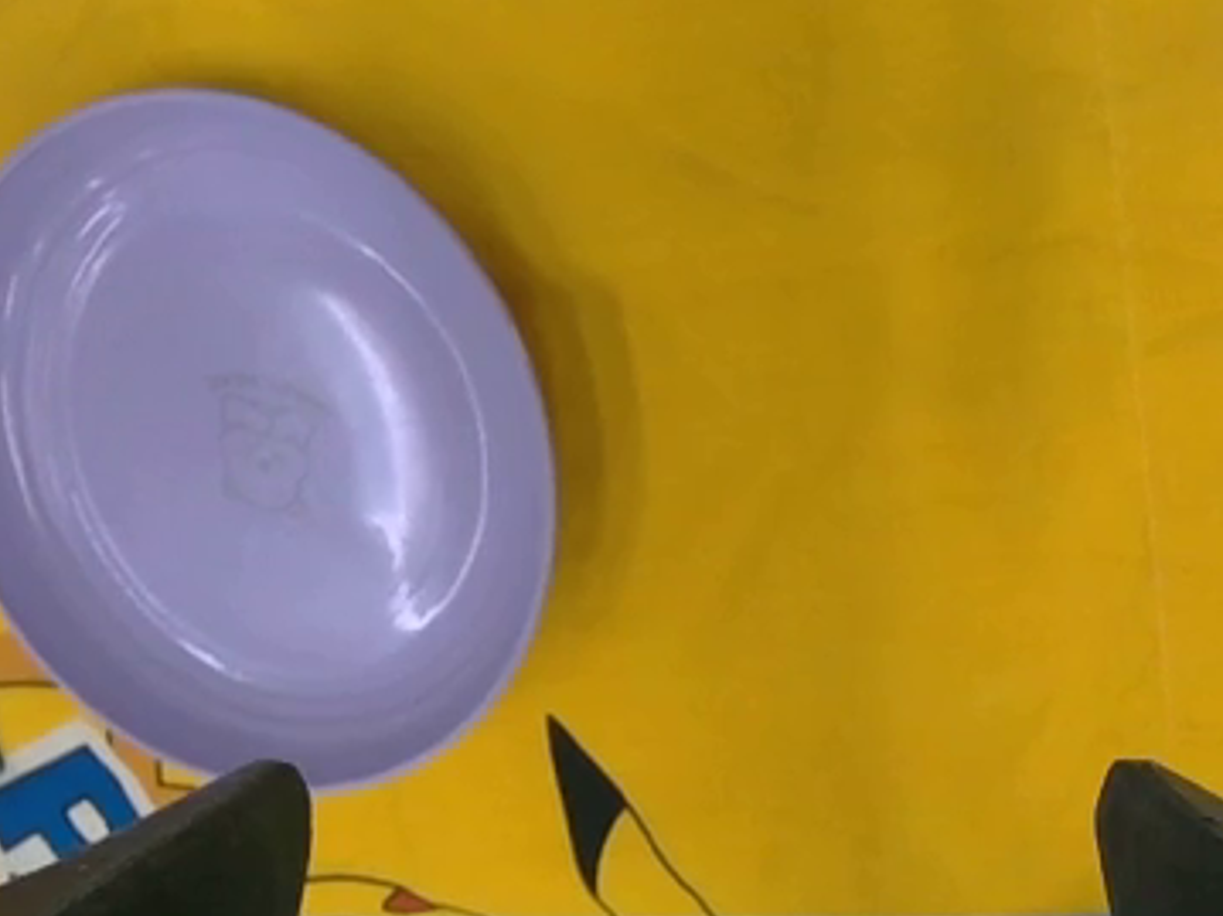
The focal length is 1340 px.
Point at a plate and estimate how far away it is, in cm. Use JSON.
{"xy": [243, 440], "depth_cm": 39.3}
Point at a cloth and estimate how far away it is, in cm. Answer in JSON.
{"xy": [880, 185], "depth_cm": 32.5}
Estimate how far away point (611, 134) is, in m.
0.338
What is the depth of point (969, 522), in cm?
34.7
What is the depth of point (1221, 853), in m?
0.115
